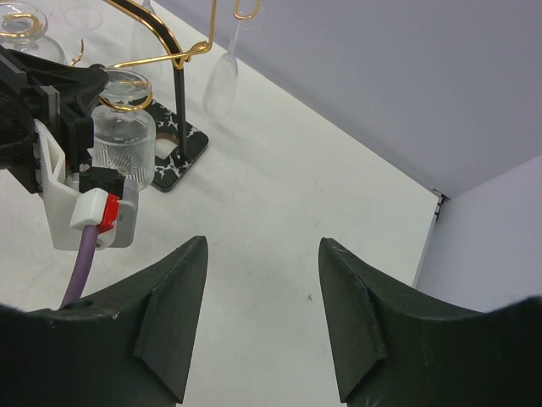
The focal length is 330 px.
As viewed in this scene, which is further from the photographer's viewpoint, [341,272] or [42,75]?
[42,75]

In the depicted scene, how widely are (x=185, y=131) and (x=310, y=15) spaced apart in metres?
0.323

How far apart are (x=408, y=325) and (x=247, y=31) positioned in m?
0.758

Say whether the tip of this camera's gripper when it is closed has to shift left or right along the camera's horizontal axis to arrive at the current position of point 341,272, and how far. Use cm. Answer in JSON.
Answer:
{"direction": "right", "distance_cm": 2.5}

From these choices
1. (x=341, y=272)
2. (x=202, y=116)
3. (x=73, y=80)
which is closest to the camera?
(x=341, y=272)

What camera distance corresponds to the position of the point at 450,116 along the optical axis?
0.629 metres

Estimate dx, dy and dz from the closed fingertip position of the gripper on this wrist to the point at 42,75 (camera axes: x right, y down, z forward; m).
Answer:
(-0.161, -0.110, 0.089)

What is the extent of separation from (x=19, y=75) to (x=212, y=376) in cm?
45.6

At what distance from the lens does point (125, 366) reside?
0.064 meters

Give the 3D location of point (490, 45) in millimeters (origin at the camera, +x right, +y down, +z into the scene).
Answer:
(341, -241, 507)

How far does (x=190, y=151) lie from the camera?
612mm

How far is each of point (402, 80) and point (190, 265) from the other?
0.627m

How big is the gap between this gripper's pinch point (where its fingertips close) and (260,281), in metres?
0.442

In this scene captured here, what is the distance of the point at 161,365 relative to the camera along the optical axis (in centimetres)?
8.5

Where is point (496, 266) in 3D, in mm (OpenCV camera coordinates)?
(381, 108, 553)

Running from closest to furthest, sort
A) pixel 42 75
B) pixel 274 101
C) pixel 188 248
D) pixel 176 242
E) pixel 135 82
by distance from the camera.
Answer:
pixel 188 248, pixel 42 75, pixel 135 82, pixel 176 242, pixel 274 101

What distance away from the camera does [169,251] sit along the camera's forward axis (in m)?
0.549

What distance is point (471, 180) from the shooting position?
0.721m

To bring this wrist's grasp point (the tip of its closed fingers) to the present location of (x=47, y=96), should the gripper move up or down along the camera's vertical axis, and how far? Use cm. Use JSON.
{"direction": "up", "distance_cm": 7.8}

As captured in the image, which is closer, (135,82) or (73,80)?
(73,80)

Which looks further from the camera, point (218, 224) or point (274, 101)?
point (274, 101)

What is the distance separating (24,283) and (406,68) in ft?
2.321

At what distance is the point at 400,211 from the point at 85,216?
68.0 cm

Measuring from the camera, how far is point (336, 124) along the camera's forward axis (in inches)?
30.24

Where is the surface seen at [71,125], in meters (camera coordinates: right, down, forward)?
(-0.120, -0.046, 0.201)

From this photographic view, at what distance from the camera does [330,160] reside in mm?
724

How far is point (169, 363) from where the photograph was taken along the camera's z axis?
9.2 cm
